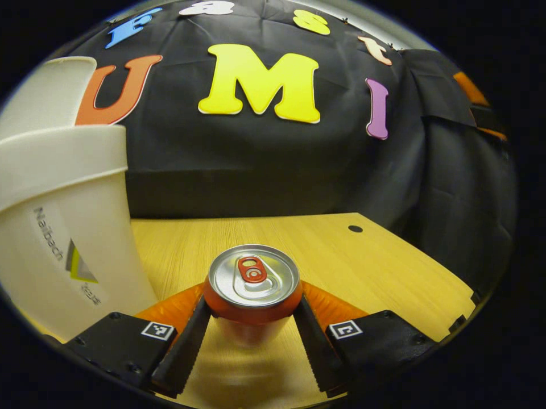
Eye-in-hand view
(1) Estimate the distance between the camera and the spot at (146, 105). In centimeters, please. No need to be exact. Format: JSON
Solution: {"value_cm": 32}
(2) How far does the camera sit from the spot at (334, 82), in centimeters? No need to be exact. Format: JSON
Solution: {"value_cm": 43}
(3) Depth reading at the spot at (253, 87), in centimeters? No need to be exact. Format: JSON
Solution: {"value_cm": 38}
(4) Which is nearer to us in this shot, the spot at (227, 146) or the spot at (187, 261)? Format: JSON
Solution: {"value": "spot at (187, 261)"}
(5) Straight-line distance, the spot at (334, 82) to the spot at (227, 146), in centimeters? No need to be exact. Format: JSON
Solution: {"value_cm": 42}
